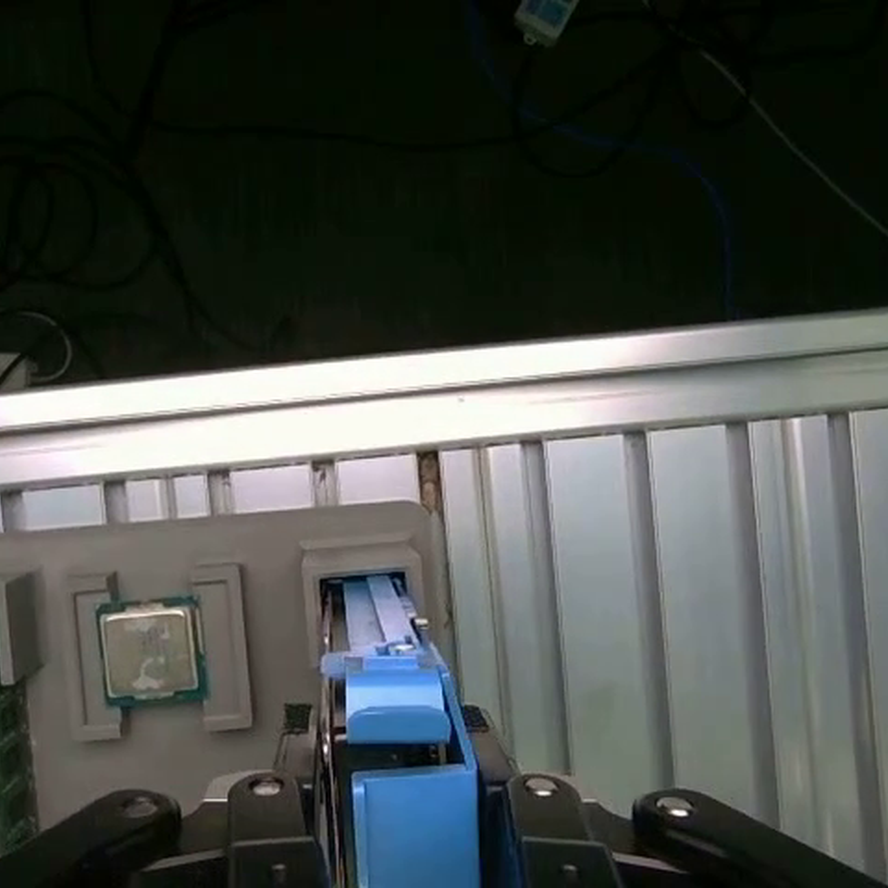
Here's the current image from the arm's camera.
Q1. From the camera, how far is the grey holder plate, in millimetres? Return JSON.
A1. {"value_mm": 271}

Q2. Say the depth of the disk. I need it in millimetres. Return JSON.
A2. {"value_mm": 175}

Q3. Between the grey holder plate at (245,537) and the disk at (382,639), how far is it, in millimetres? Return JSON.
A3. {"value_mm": 107}

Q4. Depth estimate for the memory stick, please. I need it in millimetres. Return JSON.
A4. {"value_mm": 252}

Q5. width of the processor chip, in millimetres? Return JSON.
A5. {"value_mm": 35}

